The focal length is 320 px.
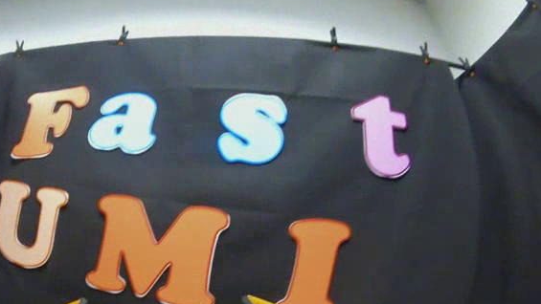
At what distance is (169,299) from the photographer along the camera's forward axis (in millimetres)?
652

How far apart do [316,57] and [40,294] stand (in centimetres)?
120.9

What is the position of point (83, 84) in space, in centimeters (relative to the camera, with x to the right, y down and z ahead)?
(-62.8, -28.3, 90.5)

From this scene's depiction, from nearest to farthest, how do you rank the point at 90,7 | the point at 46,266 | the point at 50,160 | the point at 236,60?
the point at 46,266, the point at 50,160, the point at 236,60, the point at 90,7

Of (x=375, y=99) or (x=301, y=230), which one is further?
(x=375, y=99)

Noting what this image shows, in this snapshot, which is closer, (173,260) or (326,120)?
(173,260)

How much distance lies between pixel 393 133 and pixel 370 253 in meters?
0.384

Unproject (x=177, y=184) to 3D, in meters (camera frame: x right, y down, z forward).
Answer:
(-0.238, 0.097, 0.767)

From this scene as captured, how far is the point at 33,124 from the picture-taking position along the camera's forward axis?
0.820 m

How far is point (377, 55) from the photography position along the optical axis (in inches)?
40.08

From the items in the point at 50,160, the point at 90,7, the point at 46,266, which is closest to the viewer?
the point at 46,266

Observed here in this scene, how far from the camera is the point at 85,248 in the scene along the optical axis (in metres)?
0.681

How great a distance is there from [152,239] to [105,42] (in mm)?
878

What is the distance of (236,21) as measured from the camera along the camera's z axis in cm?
189.6

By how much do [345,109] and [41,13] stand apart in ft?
8.169

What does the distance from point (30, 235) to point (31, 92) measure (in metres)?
0.635

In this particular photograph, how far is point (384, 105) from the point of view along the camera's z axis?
0.911 metres

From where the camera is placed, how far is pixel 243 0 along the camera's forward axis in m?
2.001

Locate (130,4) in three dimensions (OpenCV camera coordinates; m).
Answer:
(-0.919, -1.270, 1.864)

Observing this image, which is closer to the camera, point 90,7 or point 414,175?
point 414,175

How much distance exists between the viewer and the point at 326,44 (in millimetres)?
1023

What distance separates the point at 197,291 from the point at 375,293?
466 mm

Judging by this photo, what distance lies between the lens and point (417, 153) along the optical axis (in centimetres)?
85.2
